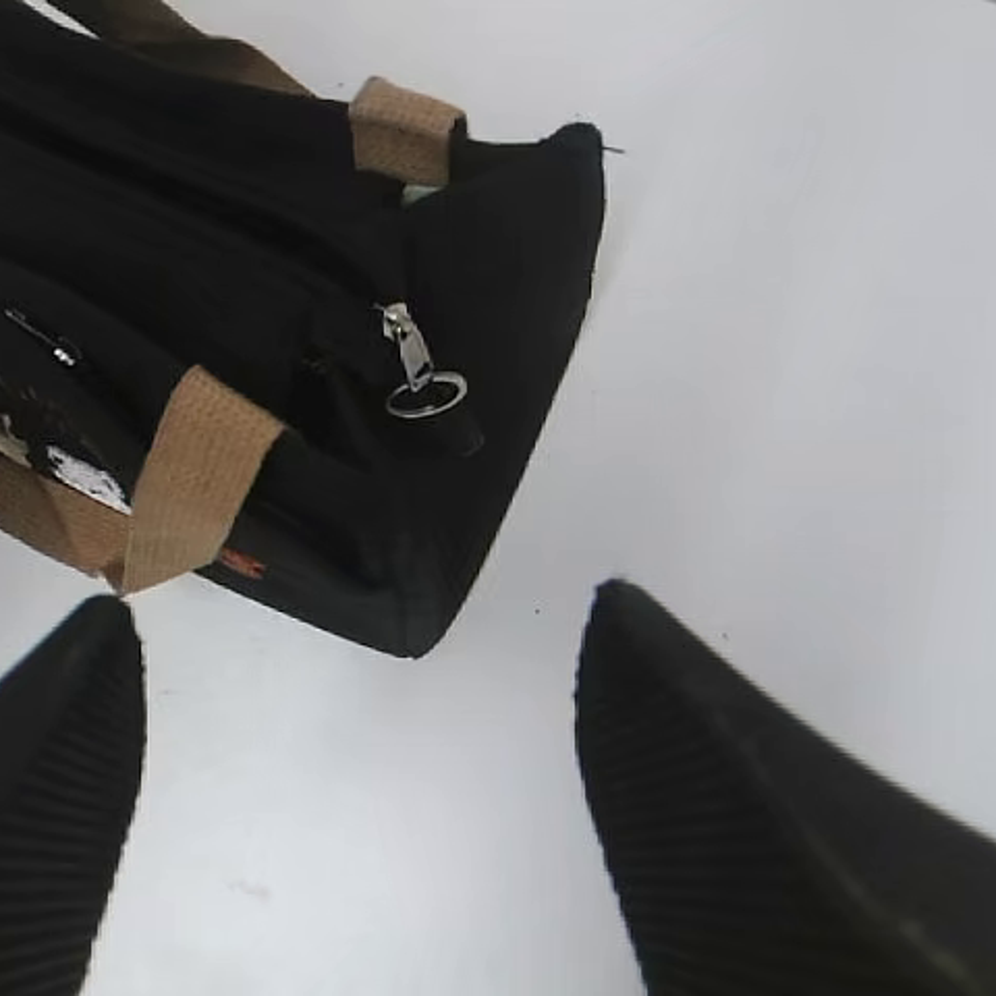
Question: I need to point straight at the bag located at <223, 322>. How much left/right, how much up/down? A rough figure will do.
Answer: Left by 3cm / up by 0cm

